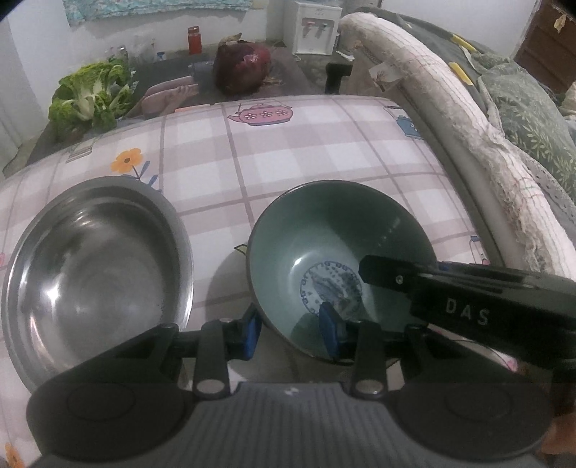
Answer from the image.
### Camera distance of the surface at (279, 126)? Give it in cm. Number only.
27.5

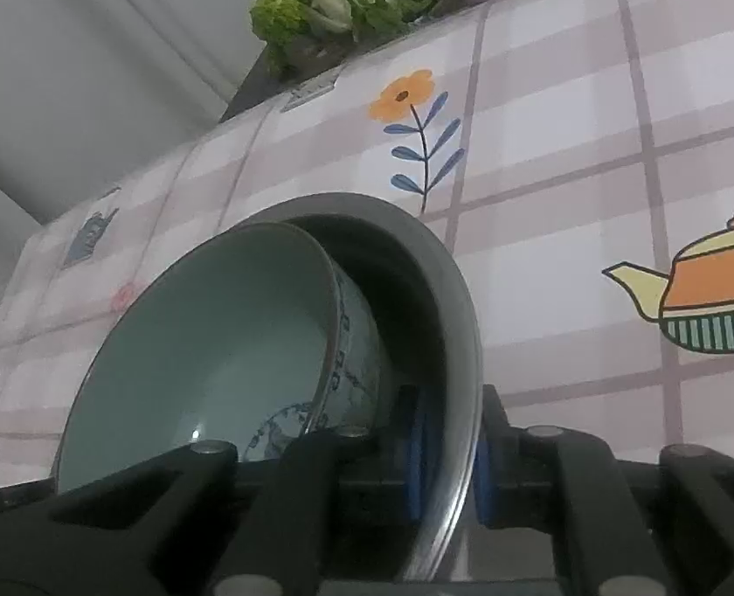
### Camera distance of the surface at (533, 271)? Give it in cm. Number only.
19.8

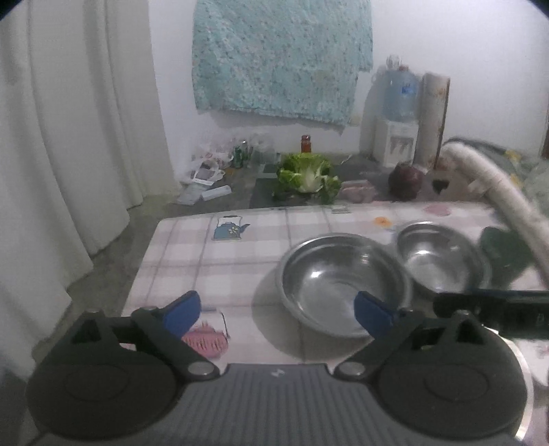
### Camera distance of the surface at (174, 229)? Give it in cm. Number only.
46.4

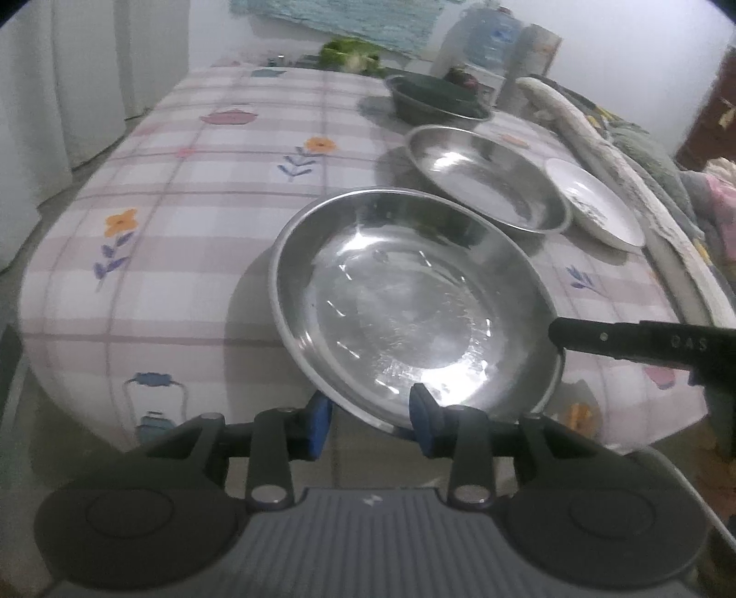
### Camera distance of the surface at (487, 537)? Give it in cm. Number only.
4.8

